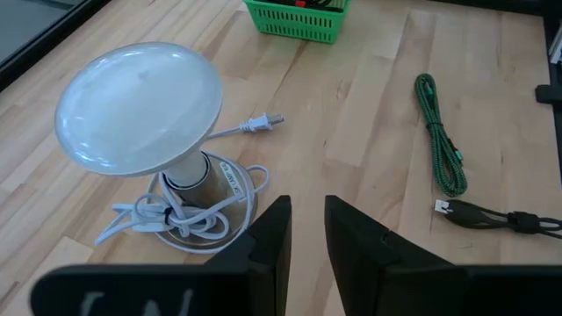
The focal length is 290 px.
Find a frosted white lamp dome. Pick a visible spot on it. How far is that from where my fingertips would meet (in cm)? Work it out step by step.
Where the fingertips would meet: at (309, 210), depth: about 11.0 cm
Frosted white lamp dome: at (139, 108), depth: about 14.8 cm
Ahead = object depth - fingertip depth = 14.8 - 11.0 = 3.8 cm
Right of the fingertips: about -8.6 cm
Down from the fingertips: about -4.6 cm
Straight-line distance = sqrt(ahead^2 + right^2 + down^2) = sqrt(3.8^2 + (-8.6)^2 + (-4.6)^2) = 10.5 cm
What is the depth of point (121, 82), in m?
0.16
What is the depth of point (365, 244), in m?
0.07
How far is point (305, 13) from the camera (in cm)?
38.9
